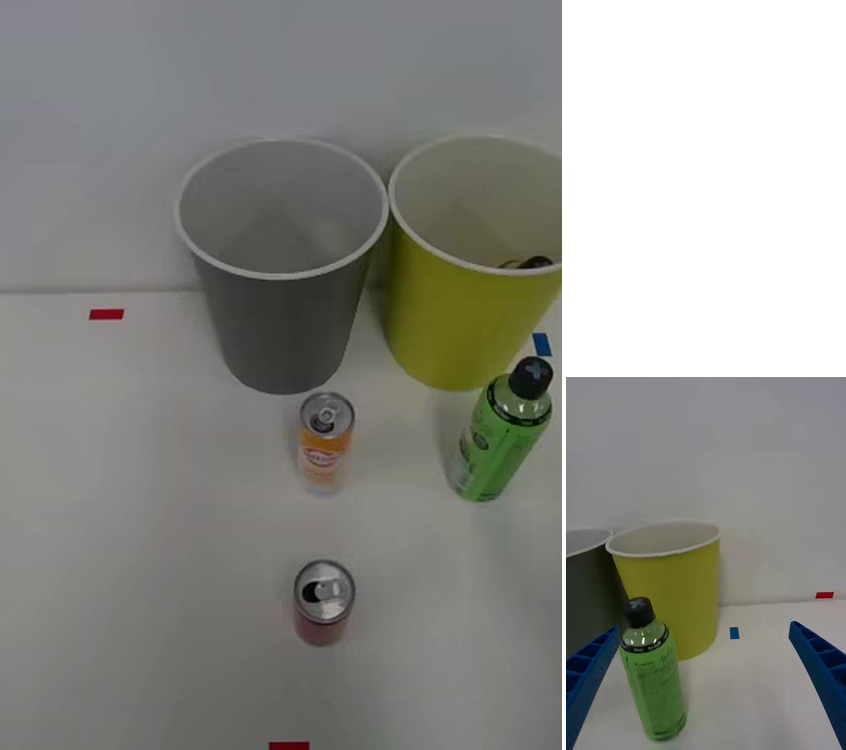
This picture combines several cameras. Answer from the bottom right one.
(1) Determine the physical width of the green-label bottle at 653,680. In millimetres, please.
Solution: 61 mm
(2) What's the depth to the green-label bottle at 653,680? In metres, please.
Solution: 0.26 m
